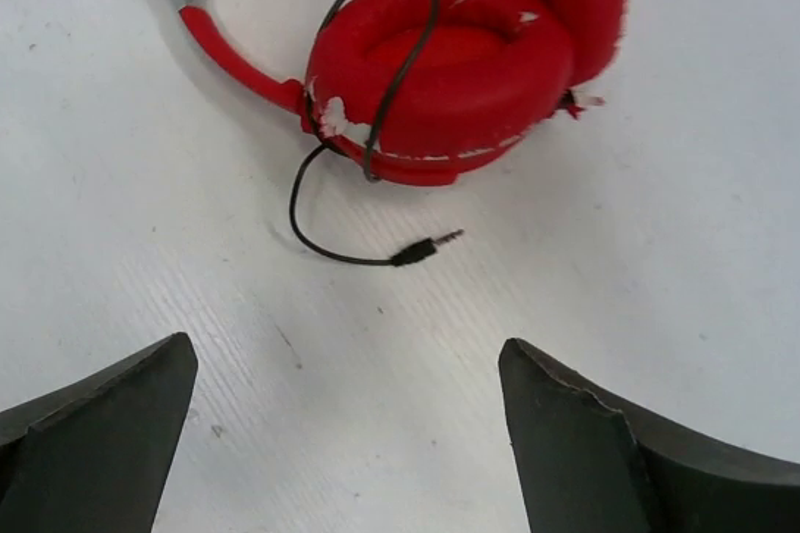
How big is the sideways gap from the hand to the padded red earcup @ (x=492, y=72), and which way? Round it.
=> Close to 4 centimetres right.
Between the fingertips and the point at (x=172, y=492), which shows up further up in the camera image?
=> The fingertips are further up in the camera image.
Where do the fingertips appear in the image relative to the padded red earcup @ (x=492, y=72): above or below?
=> The fingertips appear below the padded red earcup @ (x=492, y=72) in the image.
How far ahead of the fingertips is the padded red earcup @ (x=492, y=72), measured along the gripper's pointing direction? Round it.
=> Approximately 9 centimetres.
